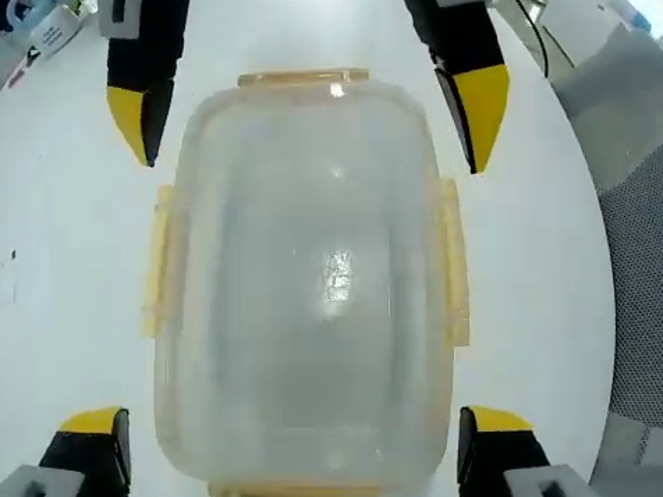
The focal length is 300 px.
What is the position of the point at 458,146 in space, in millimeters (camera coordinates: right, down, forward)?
(93, -75, 191)

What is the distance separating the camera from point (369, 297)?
163mm

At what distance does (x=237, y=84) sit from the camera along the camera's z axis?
0.214m

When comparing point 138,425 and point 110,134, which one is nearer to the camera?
point 138,425

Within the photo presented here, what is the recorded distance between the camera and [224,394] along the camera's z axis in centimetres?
14.8

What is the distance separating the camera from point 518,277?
0.538ft

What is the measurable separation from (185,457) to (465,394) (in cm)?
17.8

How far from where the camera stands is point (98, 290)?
6.58 inches

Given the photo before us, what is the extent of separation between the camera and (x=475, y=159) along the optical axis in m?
0.101

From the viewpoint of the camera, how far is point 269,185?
7.23 inches

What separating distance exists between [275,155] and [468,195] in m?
0.132

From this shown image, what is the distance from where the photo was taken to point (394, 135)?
194mm

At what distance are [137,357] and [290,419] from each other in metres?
0.109

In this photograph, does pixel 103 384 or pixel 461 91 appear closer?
pixel 461 91

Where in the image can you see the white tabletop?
(21, 341)

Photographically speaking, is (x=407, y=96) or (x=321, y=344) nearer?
(x=321, y=344)

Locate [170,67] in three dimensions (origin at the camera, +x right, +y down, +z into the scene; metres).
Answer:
(-0.060, -0.073, 0.086)

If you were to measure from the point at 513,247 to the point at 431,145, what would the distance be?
8.9cm
